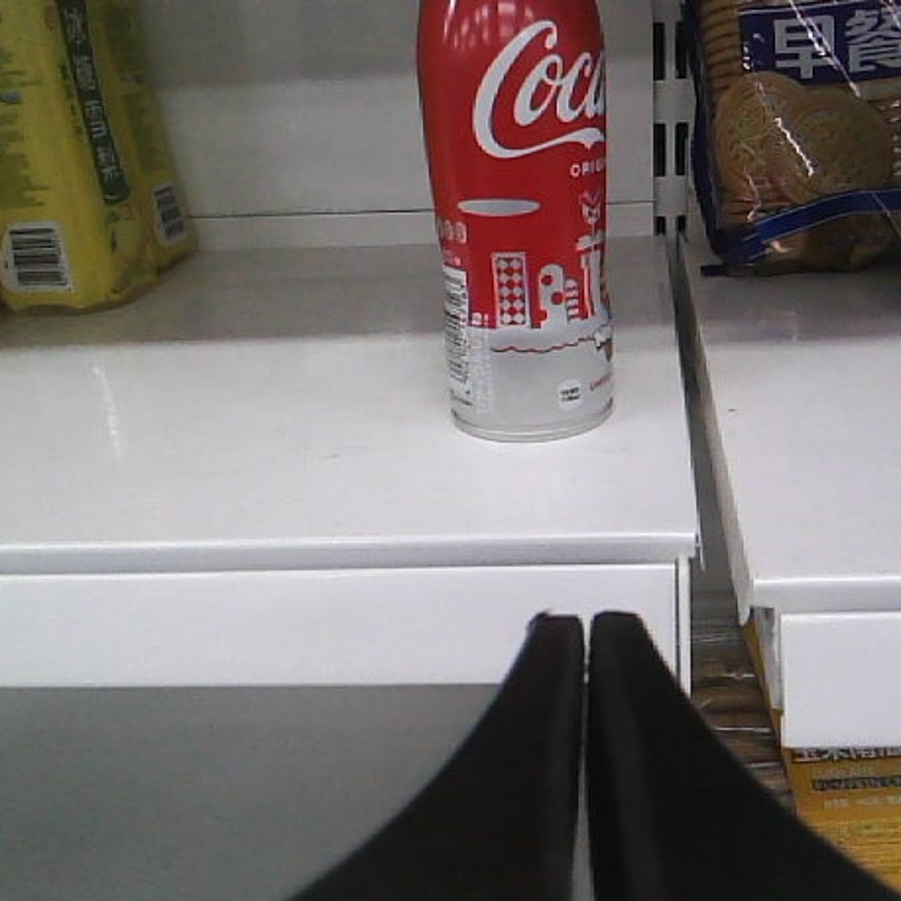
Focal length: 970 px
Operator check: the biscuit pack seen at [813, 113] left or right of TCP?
Right.
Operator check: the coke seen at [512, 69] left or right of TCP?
Left.
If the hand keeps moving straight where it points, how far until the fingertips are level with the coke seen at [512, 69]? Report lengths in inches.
~6.4 in.
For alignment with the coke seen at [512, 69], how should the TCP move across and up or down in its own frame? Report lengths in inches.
0.7 in to the left, 2.8 in up.
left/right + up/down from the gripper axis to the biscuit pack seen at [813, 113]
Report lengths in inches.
3.9 in to the right, 2.0 in up.
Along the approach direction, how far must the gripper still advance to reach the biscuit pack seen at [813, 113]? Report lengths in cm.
~33.4 cm.
